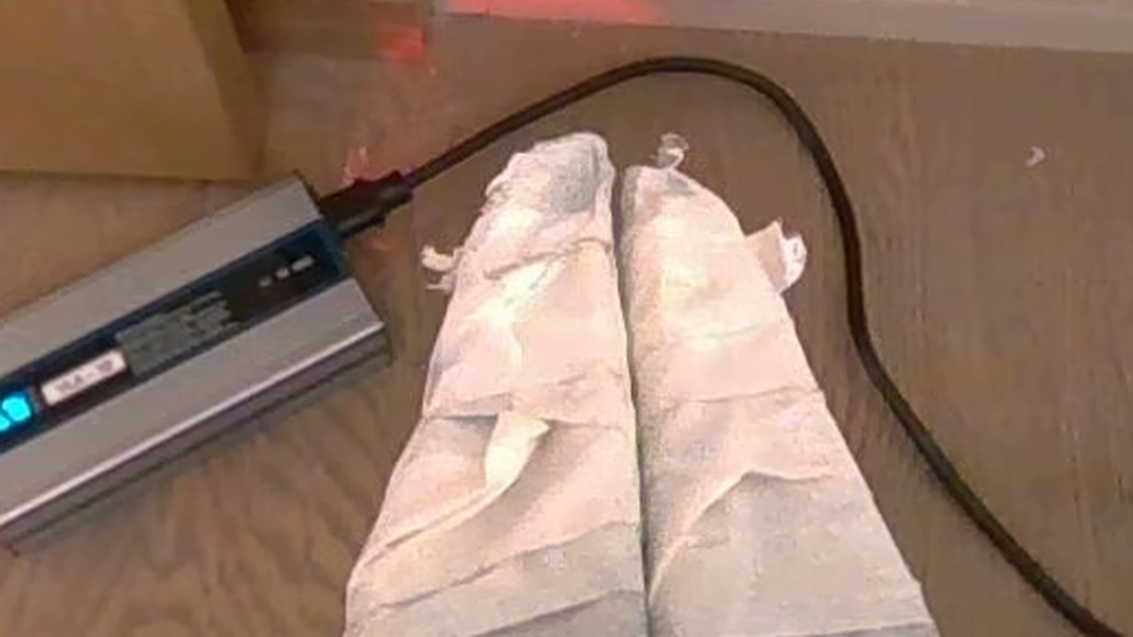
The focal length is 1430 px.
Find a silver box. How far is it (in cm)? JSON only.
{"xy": [158, 357], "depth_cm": 74.6}
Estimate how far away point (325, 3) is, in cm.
85.3
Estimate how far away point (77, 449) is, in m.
0.727
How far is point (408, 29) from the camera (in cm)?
85.9
